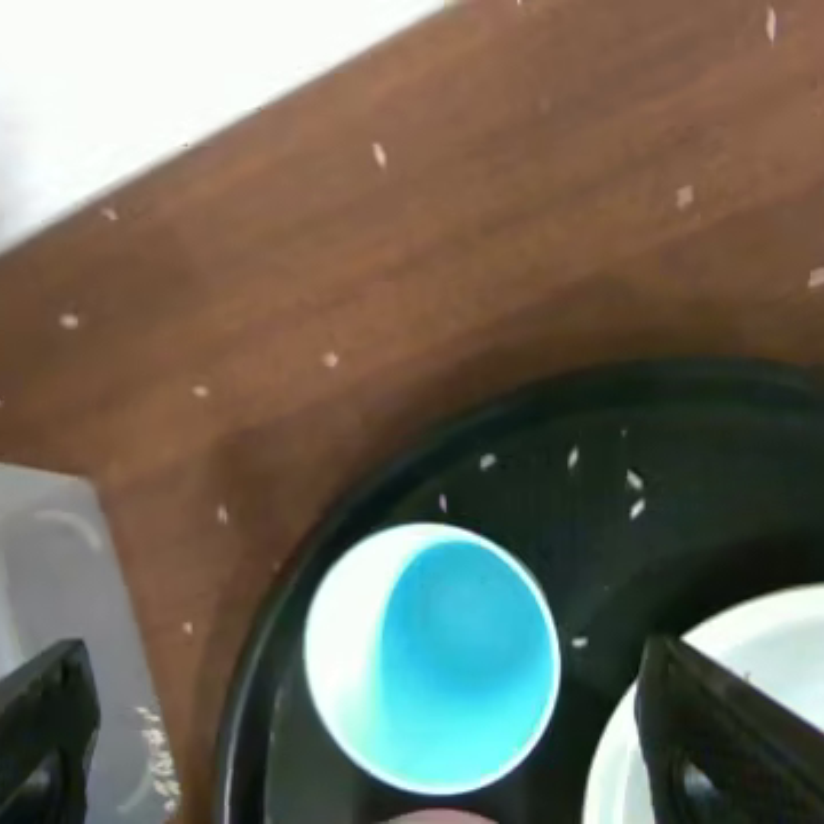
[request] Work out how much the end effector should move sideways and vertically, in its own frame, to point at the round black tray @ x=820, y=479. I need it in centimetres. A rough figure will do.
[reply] 16 right, 7 down
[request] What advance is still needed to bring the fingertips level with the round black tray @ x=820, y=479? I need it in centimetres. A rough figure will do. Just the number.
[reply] 16
